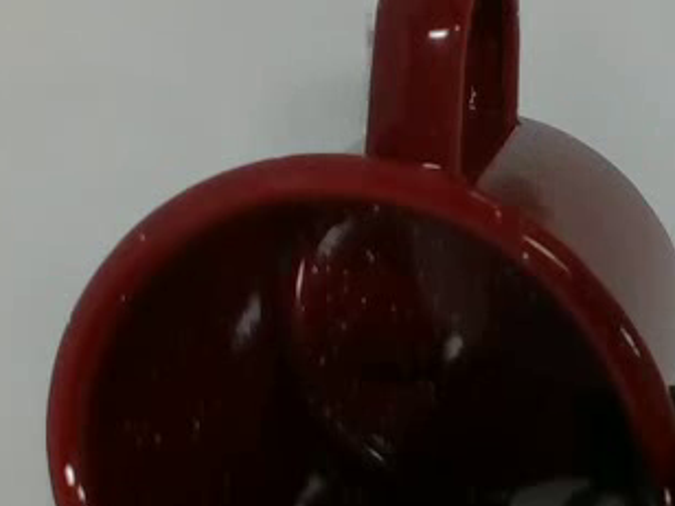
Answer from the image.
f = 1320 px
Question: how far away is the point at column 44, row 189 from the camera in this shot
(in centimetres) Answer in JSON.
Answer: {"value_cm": 38.9}

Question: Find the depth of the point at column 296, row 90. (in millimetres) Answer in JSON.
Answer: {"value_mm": 365}

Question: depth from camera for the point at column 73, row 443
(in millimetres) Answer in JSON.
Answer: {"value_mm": 196}

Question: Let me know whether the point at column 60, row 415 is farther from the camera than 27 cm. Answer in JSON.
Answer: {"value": false}

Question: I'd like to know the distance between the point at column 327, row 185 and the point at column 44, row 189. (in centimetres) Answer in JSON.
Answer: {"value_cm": 23.1}

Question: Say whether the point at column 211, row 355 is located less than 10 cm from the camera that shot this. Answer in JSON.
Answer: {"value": false}

